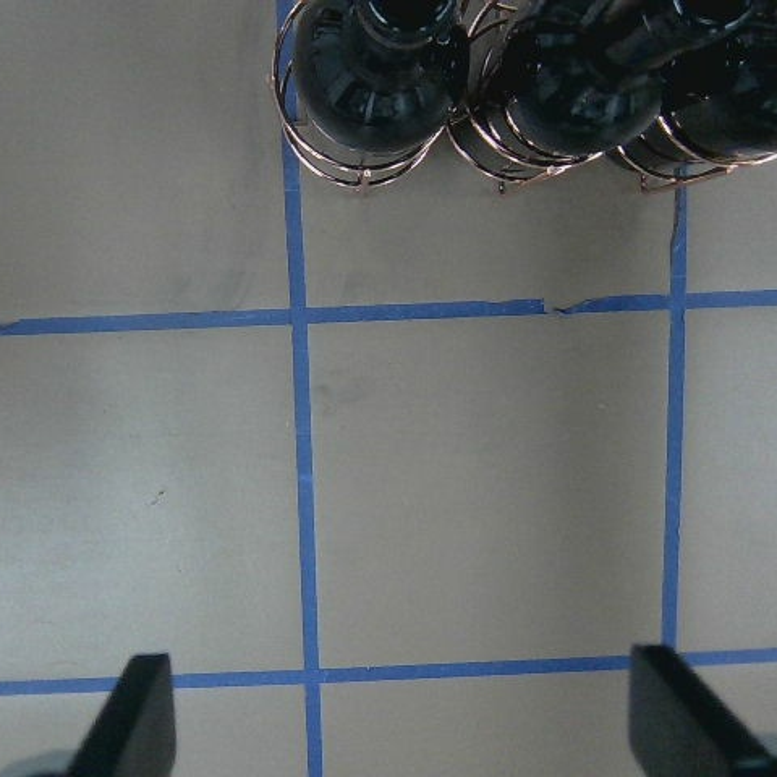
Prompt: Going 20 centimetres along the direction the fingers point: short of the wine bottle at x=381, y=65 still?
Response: No.

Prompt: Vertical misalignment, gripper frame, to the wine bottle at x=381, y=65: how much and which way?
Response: A correction of 16.1 centimetres up.

